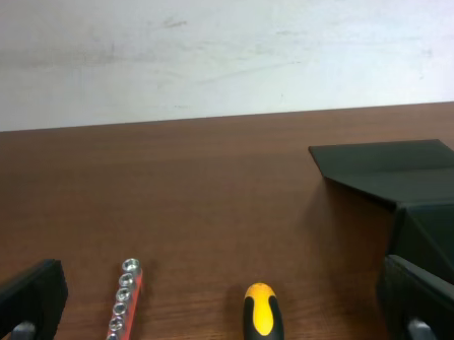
(1) What planar nudge makes the fingers point straight at the handle located at 261,314?
A. right 2.8 cm; up 13.1 cm B. left 2.8 cm; up 13.1 cm C. left 2.8 cm; down 13.1 cm D. right 2.8 cm; down 13.1 cm
Solution: D
(2) The handle located at 261,314 — how far ahead of the fingertips along the approach axis?
A. 4.8 cm B. 2.5 cm C. 1.3 cm D. 9.1 cm
Solution: D
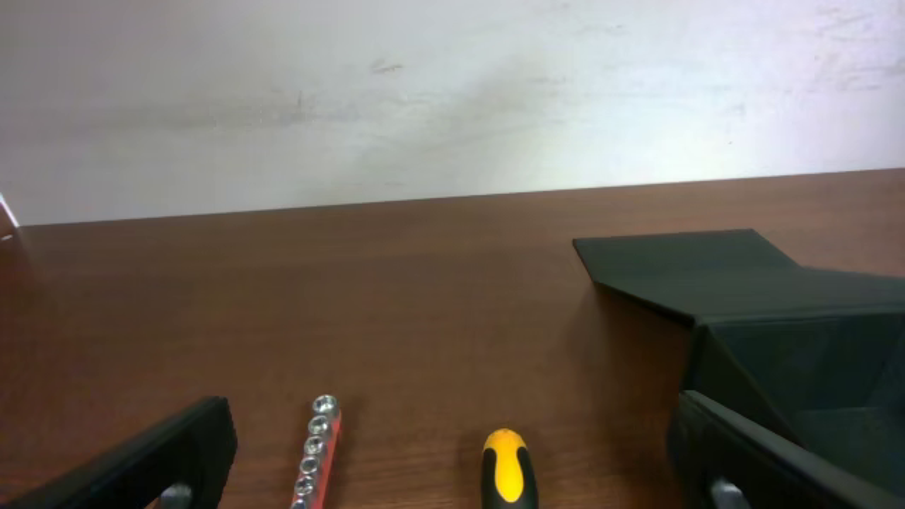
(3) What planar nudge makes the fingers point straight at the handle located at 506,472?
A. left 2.8 cm; down 13.1 cm B. left 2.8 cm; up 13.1 cm C. right 2.8 cm; down 13.1 cm D. right 2.8 cm; up 13.1 cm
Solution: C
(4) The handle located at 506,472 — how far ahead of the fingertips along the approach axis?
A. 16.9 cm B. 9.1 cm
Solution: B
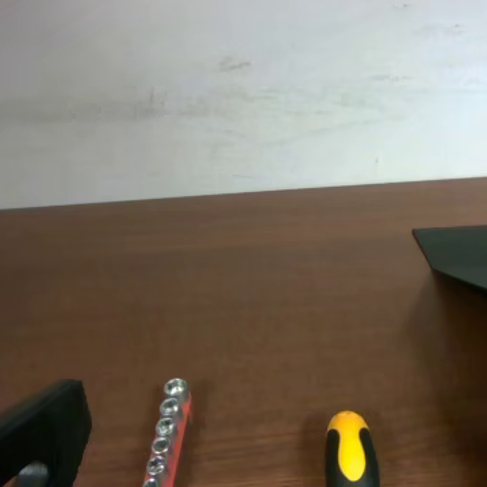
(5) What planar nudge makes the fingers point straight at the handle located at 349,452?
A. left 2.8 cm; up 13.1 cm B. right 2.8 cm; down 13.1 cm C. left 2.8 cm; down 13.1 cm D. right 2.8 cm; up 13.1 cm
Solution: B
(6) The handle located at 349,452 — how far ahead of the fingertips along the approach axis?
A. 18.0 cm B. 9.1 cm
Solution: B
